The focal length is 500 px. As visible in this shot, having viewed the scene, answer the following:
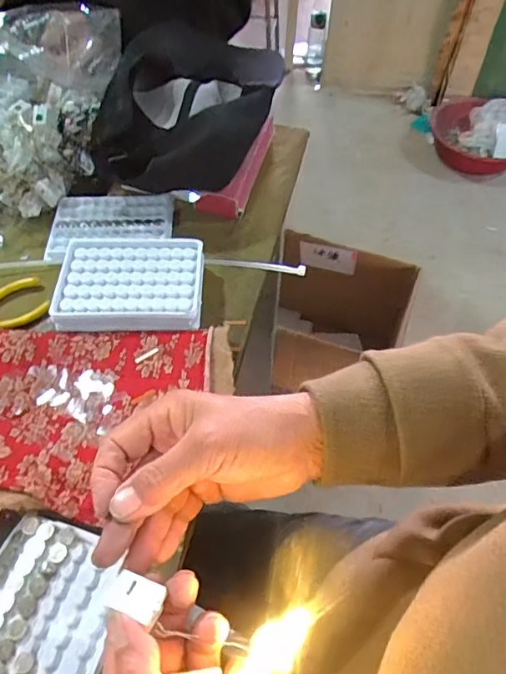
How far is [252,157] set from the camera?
557 mm

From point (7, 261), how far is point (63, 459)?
238mm

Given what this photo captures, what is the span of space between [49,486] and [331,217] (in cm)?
143.4

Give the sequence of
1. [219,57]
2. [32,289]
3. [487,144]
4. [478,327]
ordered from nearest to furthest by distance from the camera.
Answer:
[32,289], [219,57], [478,327], [487,144]

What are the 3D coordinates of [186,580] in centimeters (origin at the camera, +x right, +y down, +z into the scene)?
(-3.2, 11.9, 24.2)

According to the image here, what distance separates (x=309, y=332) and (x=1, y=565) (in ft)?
3.400

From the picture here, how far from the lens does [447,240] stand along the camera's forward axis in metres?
1.546

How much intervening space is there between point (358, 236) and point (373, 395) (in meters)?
1.421

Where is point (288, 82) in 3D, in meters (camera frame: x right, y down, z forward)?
(0.145, -1.044, 2.031)

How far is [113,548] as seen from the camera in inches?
9.90

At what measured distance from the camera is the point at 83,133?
52.8 cm

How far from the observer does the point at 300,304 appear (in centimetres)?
125.9

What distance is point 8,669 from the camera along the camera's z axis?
293 millimetres

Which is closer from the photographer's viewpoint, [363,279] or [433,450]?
[433,450]

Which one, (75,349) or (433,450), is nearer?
(433,450)

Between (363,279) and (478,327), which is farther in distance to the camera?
(478,327)

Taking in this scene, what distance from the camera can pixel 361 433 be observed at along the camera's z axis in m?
0.285

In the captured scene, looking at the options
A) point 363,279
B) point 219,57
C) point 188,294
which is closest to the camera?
point 188,294

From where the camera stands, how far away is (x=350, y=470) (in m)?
0.300

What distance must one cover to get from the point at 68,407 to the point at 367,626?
0.897 ft

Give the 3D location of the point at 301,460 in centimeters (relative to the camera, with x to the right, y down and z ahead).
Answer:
(2.7, 7.0, 28.3)

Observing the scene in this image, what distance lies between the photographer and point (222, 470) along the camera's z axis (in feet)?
0.859

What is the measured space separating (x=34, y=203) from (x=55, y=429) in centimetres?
27.2
